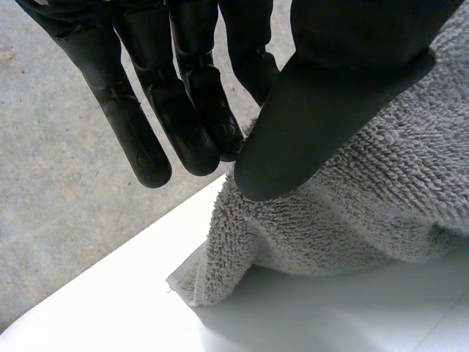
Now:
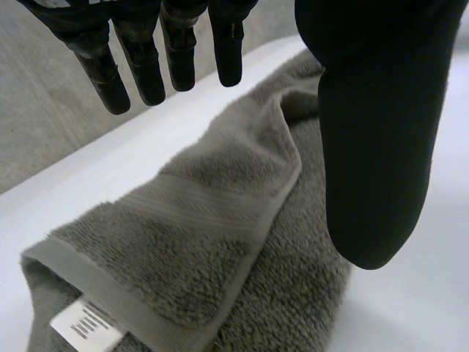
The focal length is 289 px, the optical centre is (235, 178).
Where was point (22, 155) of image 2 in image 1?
[190, 175]
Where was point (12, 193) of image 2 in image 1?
[183, 206]
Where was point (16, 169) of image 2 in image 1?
[186, 187]
